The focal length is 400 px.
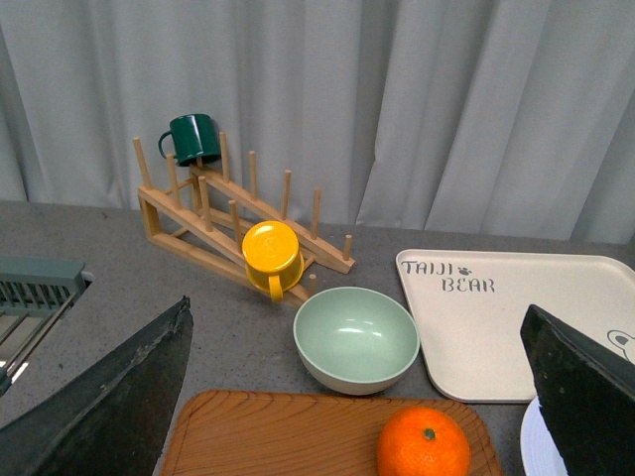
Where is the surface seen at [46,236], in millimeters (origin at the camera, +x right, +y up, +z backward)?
(-442, 12, -641)

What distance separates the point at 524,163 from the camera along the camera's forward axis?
2.127ft

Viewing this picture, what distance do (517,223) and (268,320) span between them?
49.1 cm

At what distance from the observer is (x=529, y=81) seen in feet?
1.907

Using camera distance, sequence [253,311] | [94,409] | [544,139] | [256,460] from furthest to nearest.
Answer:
[544,139] > [253,311] > [256,460] > [94,409]

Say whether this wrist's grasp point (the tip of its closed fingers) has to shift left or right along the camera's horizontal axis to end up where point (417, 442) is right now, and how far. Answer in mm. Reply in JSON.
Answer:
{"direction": "right", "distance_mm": 67}

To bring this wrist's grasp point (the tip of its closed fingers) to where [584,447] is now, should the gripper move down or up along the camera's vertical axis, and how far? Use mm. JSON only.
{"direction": "down", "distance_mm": 22}

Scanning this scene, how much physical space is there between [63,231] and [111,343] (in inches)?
11.71

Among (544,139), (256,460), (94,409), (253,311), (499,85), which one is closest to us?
(94,409)

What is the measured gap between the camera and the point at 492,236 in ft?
2.379

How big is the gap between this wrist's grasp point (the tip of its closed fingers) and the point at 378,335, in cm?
39.0

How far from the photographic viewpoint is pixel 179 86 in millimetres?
610

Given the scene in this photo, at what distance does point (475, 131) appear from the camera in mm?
610

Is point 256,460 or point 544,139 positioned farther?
point 544,139

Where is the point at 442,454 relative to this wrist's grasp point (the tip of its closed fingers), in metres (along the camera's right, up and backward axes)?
(0.084, -0.141, -0.196)

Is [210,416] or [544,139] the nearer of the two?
[210,416]

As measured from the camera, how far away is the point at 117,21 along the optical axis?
56.2 cm

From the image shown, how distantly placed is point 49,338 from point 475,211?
66.2 cm

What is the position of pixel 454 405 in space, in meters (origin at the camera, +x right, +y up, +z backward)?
(0.144, -0.168, -0.411)

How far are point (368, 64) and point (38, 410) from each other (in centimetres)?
60.6

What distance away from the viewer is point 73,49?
0.585 m

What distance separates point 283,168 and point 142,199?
0.226m

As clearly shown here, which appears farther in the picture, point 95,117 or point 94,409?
point 95,117

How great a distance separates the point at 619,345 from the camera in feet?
1.672

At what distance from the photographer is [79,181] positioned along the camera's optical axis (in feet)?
2.295

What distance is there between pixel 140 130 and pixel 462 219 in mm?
573

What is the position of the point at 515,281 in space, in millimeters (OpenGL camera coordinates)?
(310, -58, -615)
